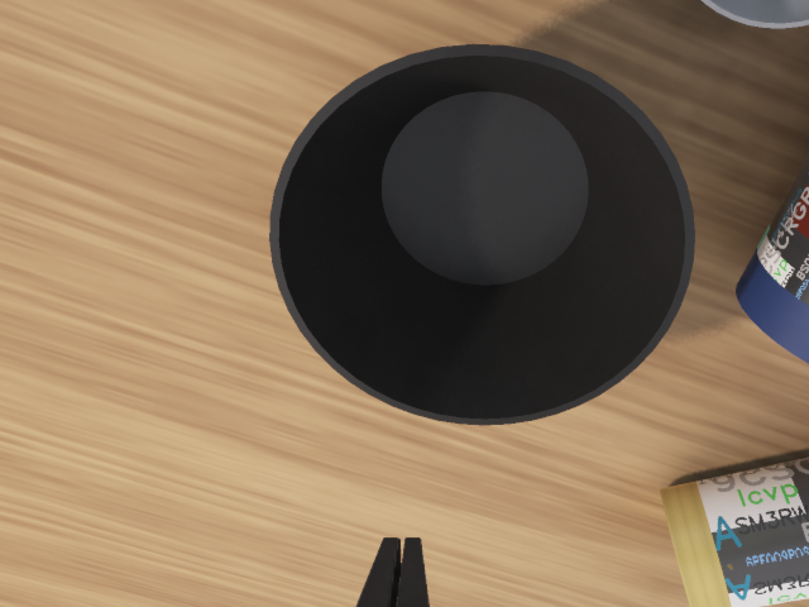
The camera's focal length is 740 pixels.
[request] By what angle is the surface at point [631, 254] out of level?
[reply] 65°.
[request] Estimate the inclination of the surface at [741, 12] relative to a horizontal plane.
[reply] 78°.
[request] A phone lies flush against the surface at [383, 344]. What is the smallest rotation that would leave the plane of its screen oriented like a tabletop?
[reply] 66°.
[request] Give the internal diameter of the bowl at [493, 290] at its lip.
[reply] 113mm.
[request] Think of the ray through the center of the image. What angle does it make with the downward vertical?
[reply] 32°.
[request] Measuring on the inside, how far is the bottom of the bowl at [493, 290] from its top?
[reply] 48mm.
